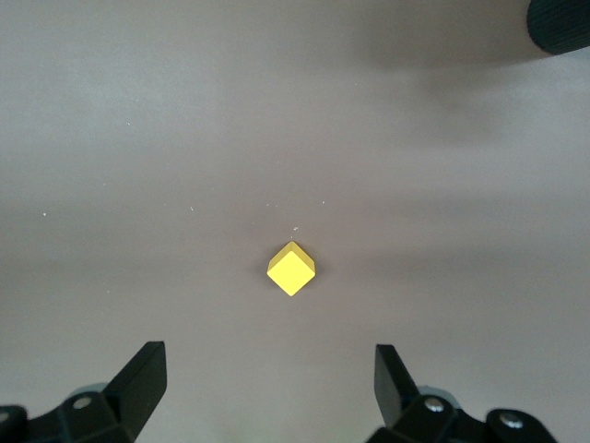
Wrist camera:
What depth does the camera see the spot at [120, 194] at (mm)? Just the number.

522

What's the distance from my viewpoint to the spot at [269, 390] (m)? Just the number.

0.604

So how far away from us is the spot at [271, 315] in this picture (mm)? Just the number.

568

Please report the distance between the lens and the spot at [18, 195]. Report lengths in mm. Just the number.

524

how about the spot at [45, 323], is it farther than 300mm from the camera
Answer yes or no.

yes

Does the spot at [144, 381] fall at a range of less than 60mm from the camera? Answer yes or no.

no

